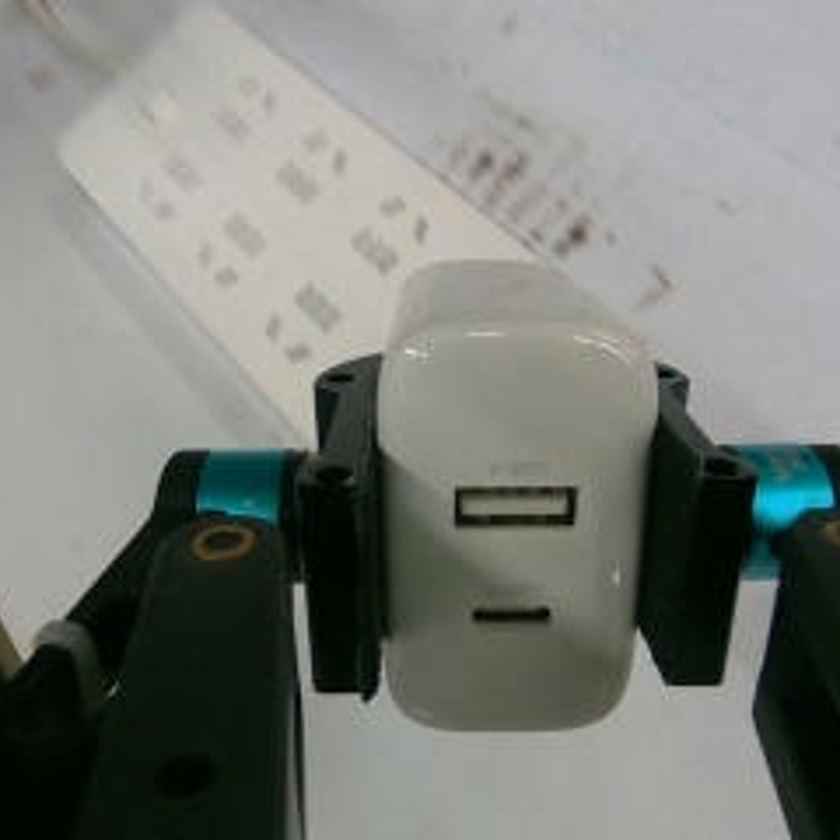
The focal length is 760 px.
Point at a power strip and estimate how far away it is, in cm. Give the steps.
Location: (281, 218)
Endpoints: (191, 305), (369, 127)
Size in pixels = sqrt((369 - 191)^2 + (305 - 127)^2) = 252 px
Real size: about 8.4 cm
Depth = focal length * real size / size in pixels = 760 * 8.4 / 252 = 25.3 cm
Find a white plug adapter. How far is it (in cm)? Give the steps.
Location: (516, 376)
Endpoints: (386, 497), (642, 497)
Size in pixels = 642 - 386 = 256 px
Real size: about 3.1 cm
Depth = focal length * real size / size in pixels = 760 * 3.1 / 256 = 9.2 cm
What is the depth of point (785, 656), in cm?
7.3
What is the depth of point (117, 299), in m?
0.301
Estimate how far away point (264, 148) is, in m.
0.264
